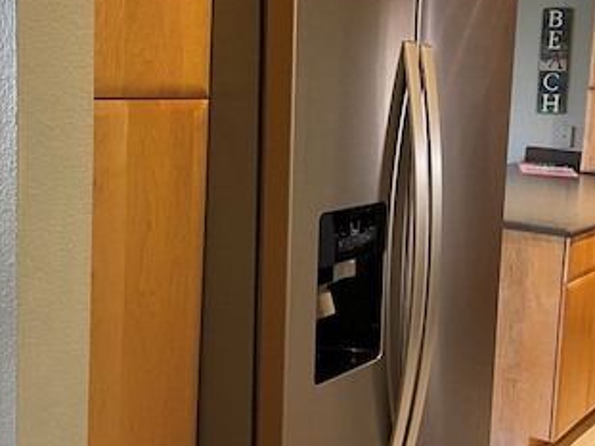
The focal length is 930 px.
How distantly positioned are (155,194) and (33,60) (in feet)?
1.44

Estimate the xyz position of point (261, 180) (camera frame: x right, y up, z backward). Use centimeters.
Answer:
(-6, 7, -165)

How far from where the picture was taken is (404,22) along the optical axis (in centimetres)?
185

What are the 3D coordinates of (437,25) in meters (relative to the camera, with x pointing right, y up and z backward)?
(0.30, 0.42, -1.96)

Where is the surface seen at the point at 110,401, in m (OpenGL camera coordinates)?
(-0.31, -0.29, -1.55)

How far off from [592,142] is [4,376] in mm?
4205

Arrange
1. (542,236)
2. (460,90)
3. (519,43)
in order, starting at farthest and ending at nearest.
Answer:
(519,43) → (542,236) → (460,90)

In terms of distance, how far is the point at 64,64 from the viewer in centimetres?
124

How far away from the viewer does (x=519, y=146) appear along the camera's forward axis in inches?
207

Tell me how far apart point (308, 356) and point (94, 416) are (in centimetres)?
41

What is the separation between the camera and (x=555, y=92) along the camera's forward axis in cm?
504

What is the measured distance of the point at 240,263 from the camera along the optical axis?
1.68 m

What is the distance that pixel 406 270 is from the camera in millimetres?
1932

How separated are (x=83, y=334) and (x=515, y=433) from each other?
254 cm

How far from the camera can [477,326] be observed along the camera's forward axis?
7.62 ft

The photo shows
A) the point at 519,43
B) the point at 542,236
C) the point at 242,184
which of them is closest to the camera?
the point at 242,184

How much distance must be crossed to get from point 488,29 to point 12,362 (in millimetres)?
1393

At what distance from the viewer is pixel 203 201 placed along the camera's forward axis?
5.55ft

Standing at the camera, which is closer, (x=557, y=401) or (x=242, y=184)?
(x=242, y=184)

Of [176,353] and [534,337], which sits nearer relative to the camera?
[176,353]

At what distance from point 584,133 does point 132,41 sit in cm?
396

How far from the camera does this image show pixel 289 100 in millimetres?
1597

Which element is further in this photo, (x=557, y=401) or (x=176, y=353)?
(x=557, y=401)
